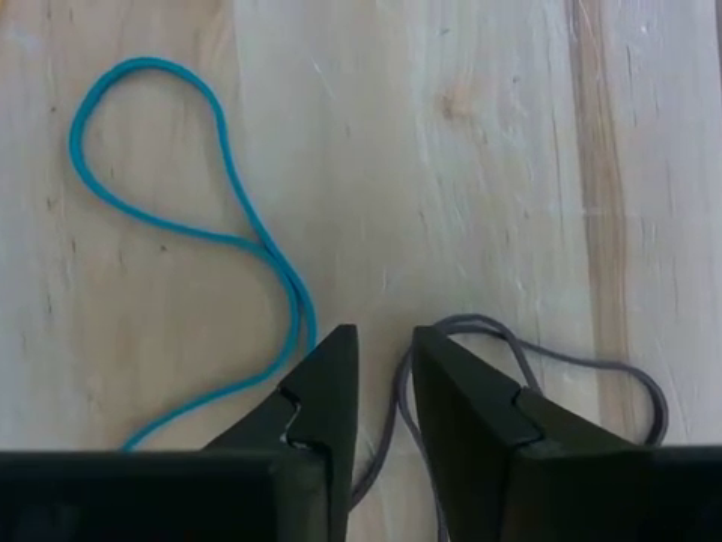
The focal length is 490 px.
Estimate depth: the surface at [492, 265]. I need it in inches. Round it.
5 in
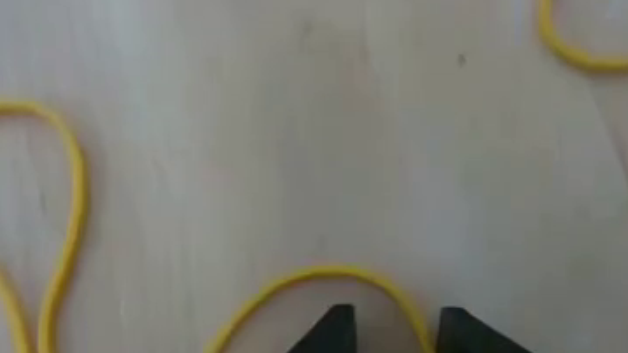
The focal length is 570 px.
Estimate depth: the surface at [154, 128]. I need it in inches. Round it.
5 in
